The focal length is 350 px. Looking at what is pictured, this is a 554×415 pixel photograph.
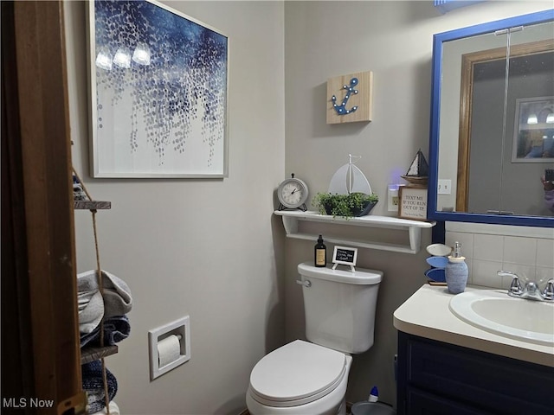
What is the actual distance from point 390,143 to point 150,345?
1.40 m

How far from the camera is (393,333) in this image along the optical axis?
1.78 meters

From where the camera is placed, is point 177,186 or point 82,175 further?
point 177,186

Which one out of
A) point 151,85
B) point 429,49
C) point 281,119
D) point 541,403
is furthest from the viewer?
point 281,119

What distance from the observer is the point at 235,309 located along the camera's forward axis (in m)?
1.80

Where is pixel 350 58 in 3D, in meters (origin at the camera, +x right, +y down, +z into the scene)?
(0.38, -0.77, 1.82)

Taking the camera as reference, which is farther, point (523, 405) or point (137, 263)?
point (137, 263)

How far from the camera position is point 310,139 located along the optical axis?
198 cm

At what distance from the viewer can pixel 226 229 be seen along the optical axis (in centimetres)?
172

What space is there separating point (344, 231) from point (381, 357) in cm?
68

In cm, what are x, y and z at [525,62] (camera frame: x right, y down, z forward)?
(97, -56, 137)

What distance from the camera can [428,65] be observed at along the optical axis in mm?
1603

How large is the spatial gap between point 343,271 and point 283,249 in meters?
0.48

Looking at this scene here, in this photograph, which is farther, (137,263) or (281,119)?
(281,119)

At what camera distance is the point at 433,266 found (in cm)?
155

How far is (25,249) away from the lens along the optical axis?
0.41 meters

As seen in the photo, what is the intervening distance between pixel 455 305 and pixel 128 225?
4.03 feet

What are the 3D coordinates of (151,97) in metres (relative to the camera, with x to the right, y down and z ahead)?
(-0.47, -0.41, 1.32)

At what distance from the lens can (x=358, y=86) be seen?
1768 mm

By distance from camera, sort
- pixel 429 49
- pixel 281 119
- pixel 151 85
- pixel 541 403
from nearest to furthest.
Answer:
pixel 541 403
pixel 151 85
pixel 429 49
pixel 281 119

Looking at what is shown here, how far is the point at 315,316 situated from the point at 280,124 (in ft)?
3.57

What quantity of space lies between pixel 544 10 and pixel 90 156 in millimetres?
1723

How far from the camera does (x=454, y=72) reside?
1.50 meters
